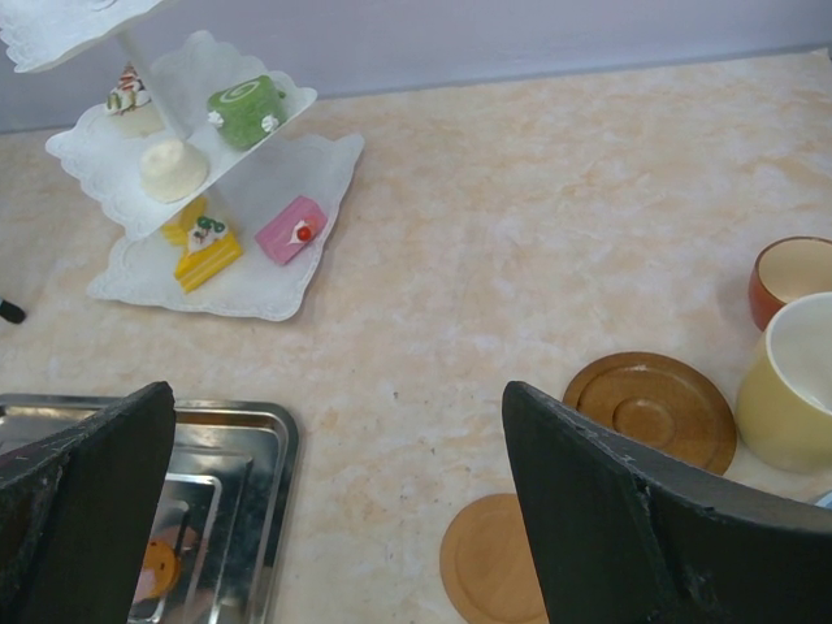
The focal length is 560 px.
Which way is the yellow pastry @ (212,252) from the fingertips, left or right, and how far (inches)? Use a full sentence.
The arm's lateral step to align the jaws with the yellow pastry @ (212,252) is 5.3 in left.
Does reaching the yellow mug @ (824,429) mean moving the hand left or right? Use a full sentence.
The lateral correction needed for the yellow mug @ (824,429) is to the right.
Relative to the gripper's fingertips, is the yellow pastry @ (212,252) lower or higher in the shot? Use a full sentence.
In the shot, the yellow pastry @ (212,252) appears higher than the gripper's fingertips.
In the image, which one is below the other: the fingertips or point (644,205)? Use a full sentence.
The fingertips appear below point (644,205) in the image.
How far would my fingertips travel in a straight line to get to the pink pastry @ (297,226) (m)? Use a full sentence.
Right now, the pink pastry @ (297,226) is 0.409 m from the gripper tips.
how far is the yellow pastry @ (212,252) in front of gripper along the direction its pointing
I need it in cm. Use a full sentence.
Counting only the direction the gripper points, the yellow pastry @ (212,252) is ahead of the jaw tips by 32.9 cm.
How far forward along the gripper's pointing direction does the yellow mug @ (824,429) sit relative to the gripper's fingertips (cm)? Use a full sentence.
For the fingertips to be even with the yellow mug @ (824,429), the arm must advance 6.4 cm.
